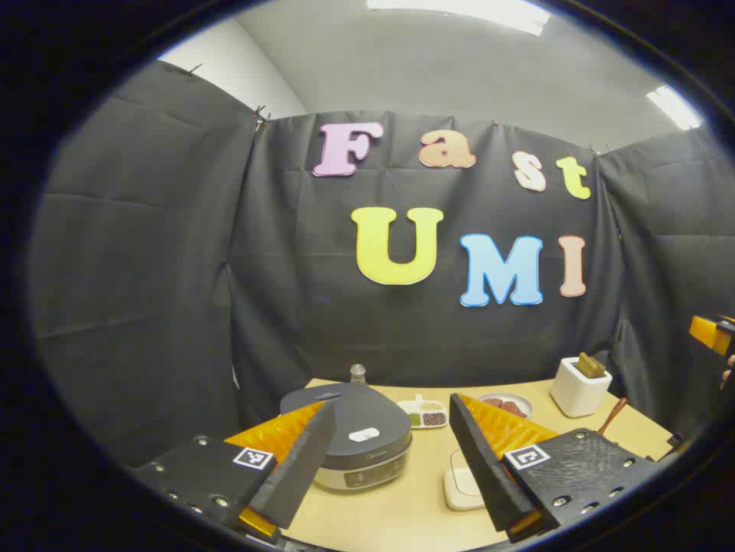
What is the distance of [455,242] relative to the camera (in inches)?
35.17

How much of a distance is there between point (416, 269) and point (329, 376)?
599mm

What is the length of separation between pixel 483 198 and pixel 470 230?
0.596 feet

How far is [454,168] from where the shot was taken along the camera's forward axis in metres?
0.907

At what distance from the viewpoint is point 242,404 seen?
880 mm

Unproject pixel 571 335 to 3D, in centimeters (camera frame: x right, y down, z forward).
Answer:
(94.5, 31.2, 81.7)

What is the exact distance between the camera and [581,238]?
2.682 ft

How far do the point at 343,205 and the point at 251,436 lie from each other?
0.942 m

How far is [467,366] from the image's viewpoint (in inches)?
34.02

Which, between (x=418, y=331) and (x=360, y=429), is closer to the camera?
(x=360, y=429)

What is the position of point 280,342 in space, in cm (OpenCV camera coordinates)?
(-36.2, 30.3, 92.1)

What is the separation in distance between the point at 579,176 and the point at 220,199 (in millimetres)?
1700

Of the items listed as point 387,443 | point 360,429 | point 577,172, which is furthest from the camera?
point 577,172

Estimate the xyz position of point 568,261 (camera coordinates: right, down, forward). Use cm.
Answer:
(88.2, -8.4, 81.4)

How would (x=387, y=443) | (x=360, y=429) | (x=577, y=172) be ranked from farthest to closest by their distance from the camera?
1. (x=577, y=172)
2. (x=360, y=429)
3. (x=387, y=443)

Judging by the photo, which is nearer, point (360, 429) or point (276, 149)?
point (360, 429)

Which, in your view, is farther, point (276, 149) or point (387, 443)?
point (276, 149)

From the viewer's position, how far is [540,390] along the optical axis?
2.193ft

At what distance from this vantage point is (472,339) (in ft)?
2.850

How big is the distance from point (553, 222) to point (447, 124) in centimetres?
72.4

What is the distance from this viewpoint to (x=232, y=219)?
92.6 centimetres

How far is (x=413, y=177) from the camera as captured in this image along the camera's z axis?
0.922 meters

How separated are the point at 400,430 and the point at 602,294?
1.179 m
